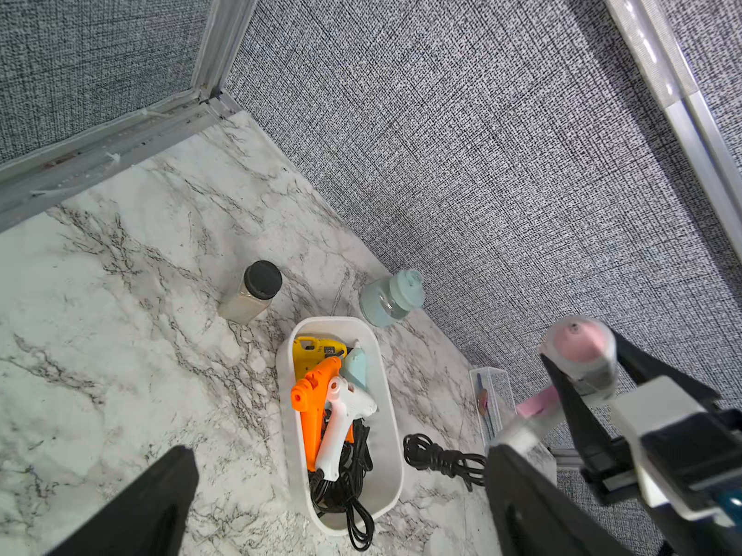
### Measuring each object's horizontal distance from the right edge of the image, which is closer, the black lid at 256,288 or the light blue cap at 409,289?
the light blue cap

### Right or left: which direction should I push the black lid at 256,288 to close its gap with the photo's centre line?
right

